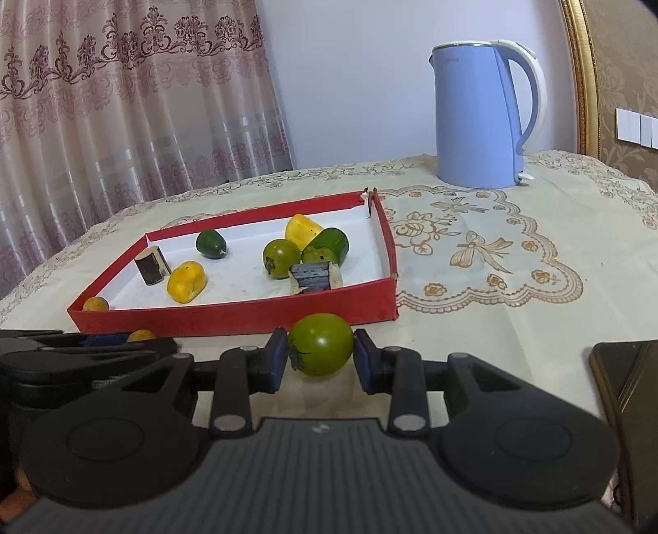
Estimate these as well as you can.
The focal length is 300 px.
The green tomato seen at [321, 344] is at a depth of 13 centimetres.
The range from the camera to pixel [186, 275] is 27 centimetres.
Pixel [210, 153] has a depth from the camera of 112 centimetres.
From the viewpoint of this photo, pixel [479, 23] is 77 centimetres away.
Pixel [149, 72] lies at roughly 85 centimetres from the camera.
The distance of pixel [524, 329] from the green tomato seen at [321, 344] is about 14 centimetres.
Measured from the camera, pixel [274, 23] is 108 centimetres away.
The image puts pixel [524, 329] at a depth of 17 centimetres.
